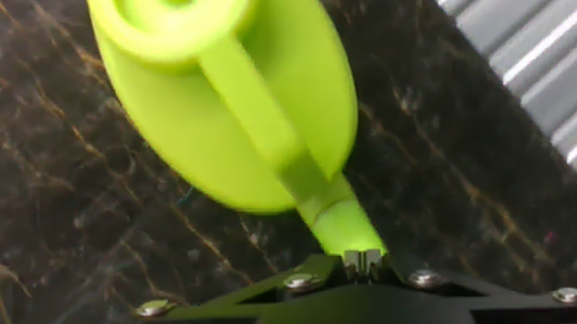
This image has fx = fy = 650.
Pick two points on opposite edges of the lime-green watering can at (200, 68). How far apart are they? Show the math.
Actual span ~ 11.2 cm
Edge pixels: (125, 106), (321, 8)
Span in pixels = sqrt((321 - 125)**2 + (106 - 8)**2) = 219 px
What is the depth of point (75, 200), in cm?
45.7
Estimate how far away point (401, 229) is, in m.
0.491
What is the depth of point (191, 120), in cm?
32.7
